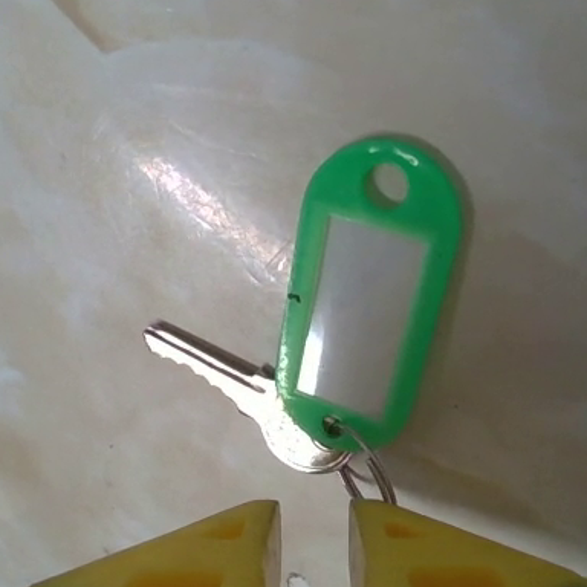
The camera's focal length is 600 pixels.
Question: From the camera's view, does the key sit to the right or to the left of the green tag?
Answer: left

Question: Would the green tag be narrow enough to fit between fingers spread 9 mm apart? True or false?
Answer: false

